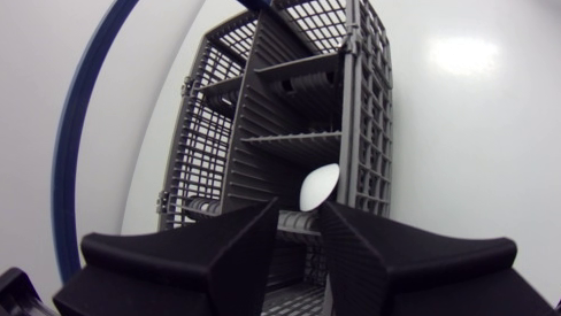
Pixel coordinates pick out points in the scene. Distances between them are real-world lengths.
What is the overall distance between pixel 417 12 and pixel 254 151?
0.23 m

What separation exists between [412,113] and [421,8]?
5.04 inches

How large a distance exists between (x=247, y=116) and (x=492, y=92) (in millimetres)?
208

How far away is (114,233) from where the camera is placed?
49.9cm

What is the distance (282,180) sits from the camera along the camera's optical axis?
0.639ft

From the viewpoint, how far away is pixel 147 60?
0.49 meters

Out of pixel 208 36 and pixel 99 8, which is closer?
pixel 208 36

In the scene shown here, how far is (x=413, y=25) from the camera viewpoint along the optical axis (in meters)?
0.22

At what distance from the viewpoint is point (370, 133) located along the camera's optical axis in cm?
13.6

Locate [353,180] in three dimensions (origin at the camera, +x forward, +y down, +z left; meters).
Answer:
(0.116, 0.011, -0.033)

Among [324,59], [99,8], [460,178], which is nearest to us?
[324,59]

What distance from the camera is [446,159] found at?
0.18 metres

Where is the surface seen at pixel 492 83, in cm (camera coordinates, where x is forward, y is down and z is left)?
(16.7, -6.3, -18.7)

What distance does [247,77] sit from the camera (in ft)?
0.55

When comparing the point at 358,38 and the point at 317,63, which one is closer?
the point at 358,38

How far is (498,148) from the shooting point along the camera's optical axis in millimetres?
158

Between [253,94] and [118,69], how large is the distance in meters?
0.44

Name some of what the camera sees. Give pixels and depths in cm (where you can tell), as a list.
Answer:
- cutlery basket (289, 114): 20.1 cm
- white spoon (321, 185)
